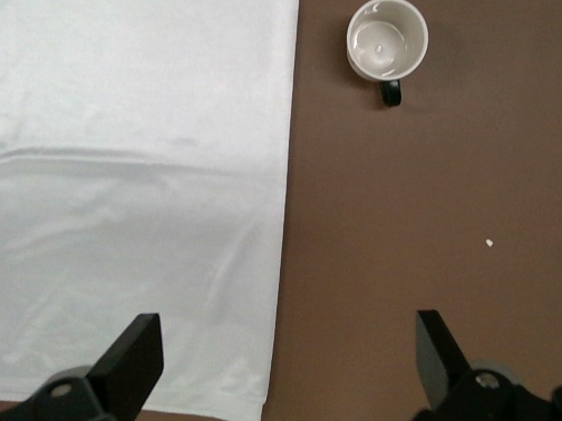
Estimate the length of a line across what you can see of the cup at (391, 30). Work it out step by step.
Actual size ≈ 10.4 cm
Opposite edges: (366, 80), (406, 1)
Size in the image = √((406 - 366)² + (80 - 1)²) = 89 px
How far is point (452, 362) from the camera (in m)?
0.115
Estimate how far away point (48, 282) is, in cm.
62.8
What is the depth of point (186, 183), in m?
0.609
